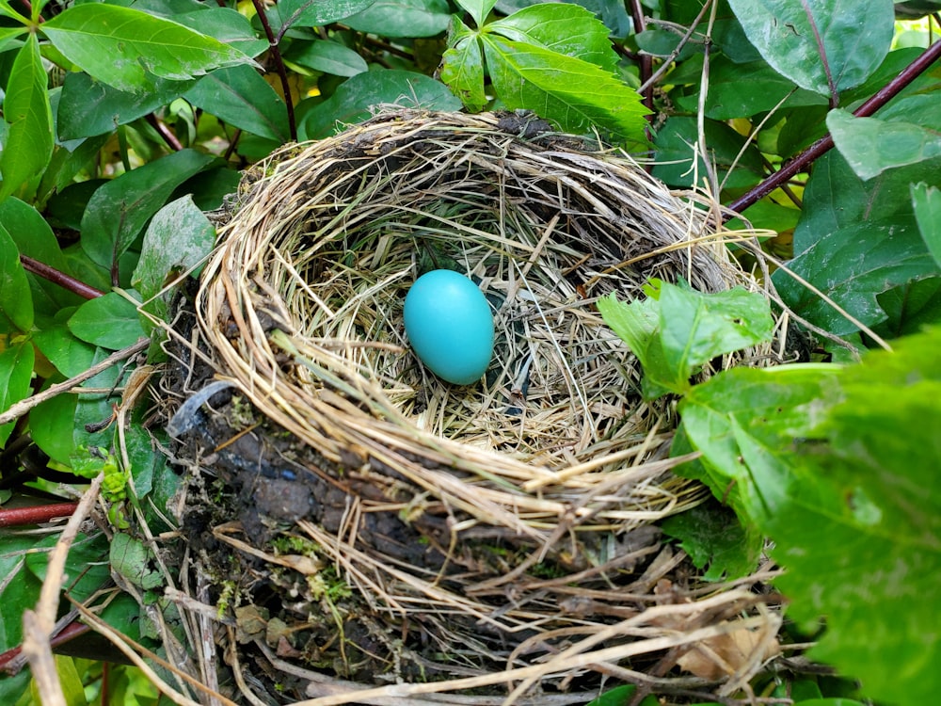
The distance from the camera to pixel 437,152 is 9.1 inches.
Straight-line distance, the blue egg at 450,326 to pixel 437,152: 1.8 inches.
The distance from the camera to pixel 597,45 minus the distance to pixel 821,592 comes out to 3.3 inches.
The estimated distance from pixel 460,179 to pixel 597,45 is 2.0 inches.
Measured from the camera, the blue egg at 450,326 is 9.2 inches away.
Pixel 460,179 has a depth from the camera of 9.6 inches.
